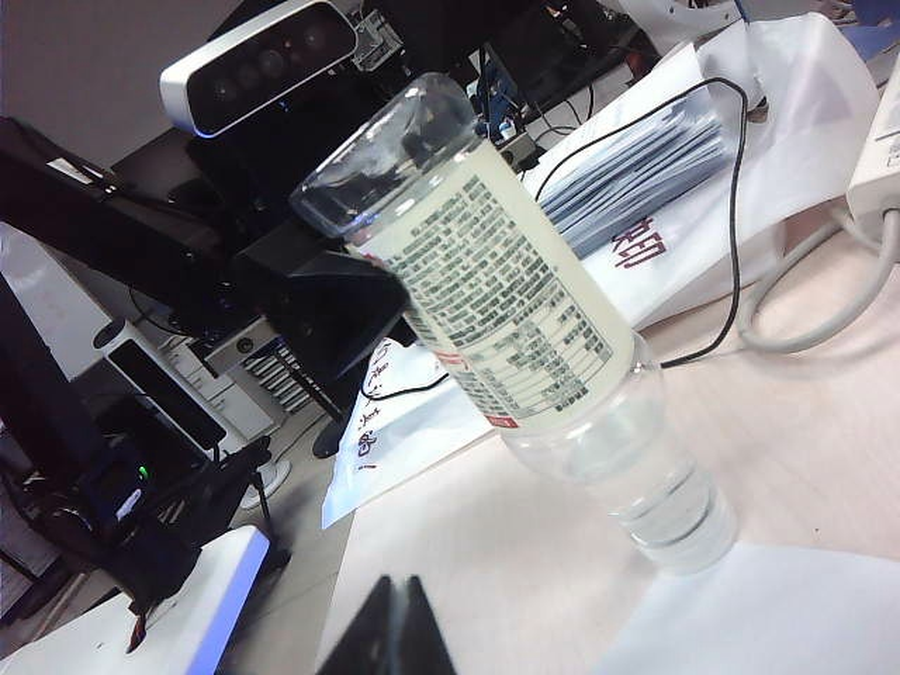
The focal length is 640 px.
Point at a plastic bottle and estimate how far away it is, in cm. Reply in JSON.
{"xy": [419, 196], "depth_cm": 17.5}
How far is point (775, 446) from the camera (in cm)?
27.1
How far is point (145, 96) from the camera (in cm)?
300.3
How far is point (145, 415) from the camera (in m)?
3.278
